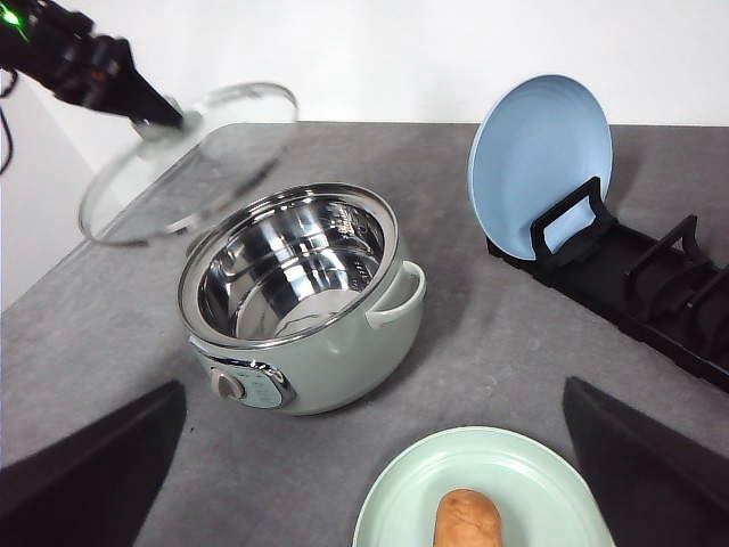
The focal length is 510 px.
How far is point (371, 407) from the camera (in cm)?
53.3
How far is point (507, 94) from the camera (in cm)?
52.7
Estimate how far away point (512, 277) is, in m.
0.609
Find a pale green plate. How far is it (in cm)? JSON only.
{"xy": [542, 498], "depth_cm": 42.6}
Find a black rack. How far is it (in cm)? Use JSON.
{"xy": [664, 293], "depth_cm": 52.0}
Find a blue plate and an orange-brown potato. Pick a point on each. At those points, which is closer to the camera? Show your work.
Blue plate: at (542, 141), depth ≈ 58.5 cm
Orange-brown potato: at (467, 519), depth ≈ 38.8 cm
Depths: 38.8 < 58.5
Closer to the camera: orange-brown potato
